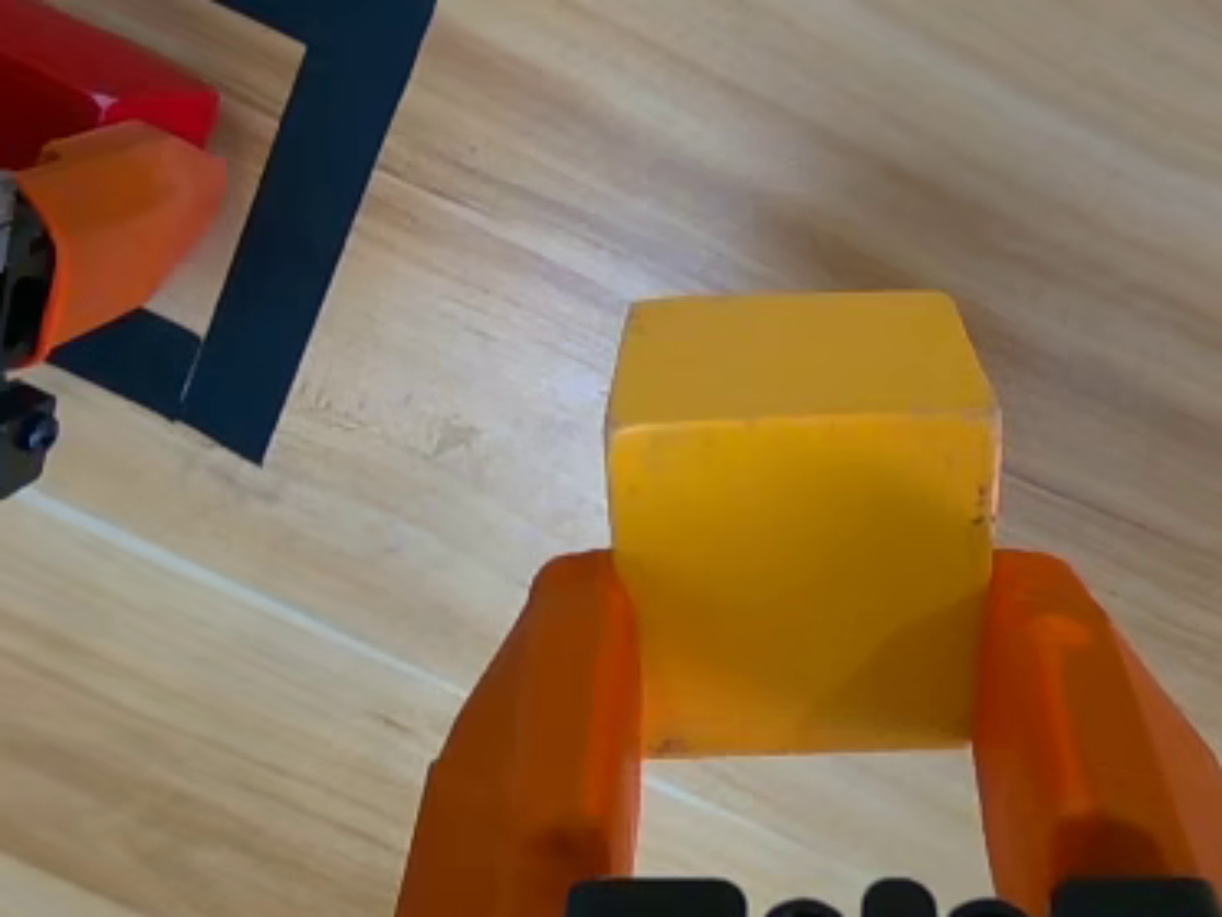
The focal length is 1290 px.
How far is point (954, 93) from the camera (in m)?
0.238
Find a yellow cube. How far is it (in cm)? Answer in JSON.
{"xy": [799, 442], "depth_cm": 12.6}
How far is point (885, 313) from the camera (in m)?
0.148
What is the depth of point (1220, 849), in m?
0.099
